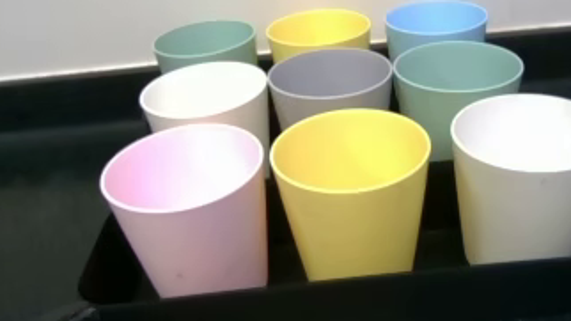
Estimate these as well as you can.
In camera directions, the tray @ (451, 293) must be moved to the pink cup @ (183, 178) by 131 mm to the left, 54 mm up and 15 mm forward.
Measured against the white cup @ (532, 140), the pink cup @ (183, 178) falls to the left in the image.
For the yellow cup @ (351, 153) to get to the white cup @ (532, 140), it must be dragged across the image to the right.
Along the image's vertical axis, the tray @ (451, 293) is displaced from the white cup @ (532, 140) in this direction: down.
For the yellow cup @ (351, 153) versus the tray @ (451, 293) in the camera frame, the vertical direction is up.
